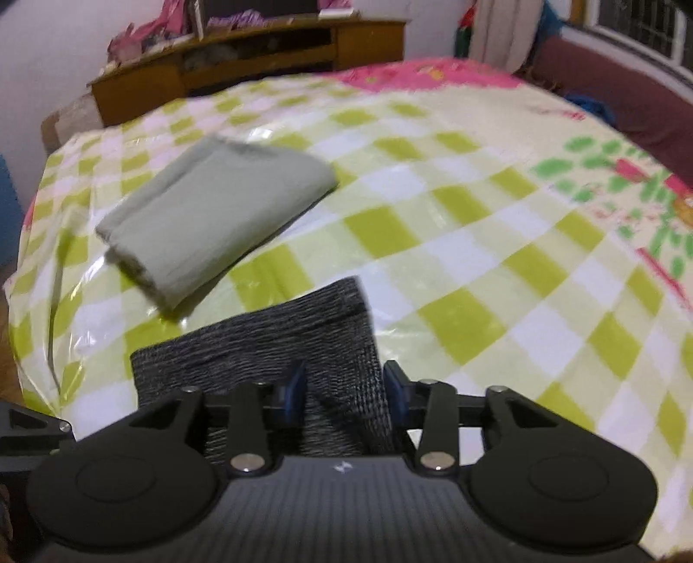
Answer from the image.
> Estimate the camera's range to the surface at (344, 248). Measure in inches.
10.9 in
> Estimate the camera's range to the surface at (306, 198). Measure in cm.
30.4 cm
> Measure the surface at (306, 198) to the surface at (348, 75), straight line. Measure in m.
0.656 m
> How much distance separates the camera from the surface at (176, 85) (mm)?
918 mm
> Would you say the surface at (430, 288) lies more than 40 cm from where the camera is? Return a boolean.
false
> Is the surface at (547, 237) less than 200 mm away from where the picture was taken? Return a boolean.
false
